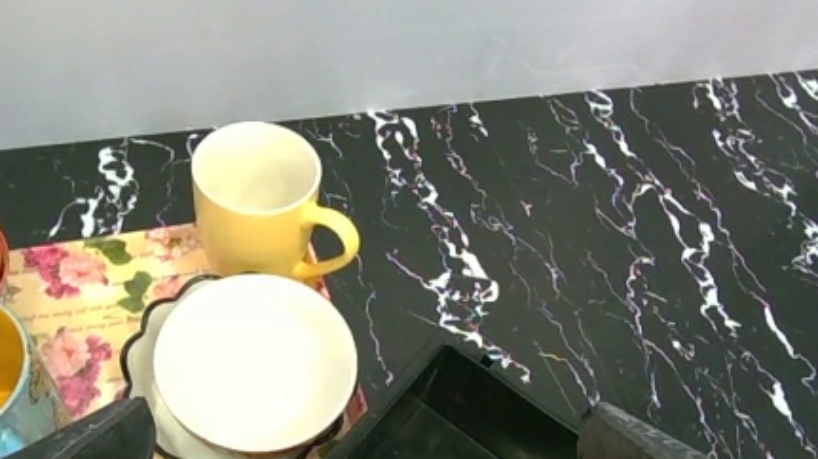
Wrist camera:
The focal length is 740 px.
Is the floral tray @ 78,296 less than 30 cm away from the gripper tips or not? Return JSON.
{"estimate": false}
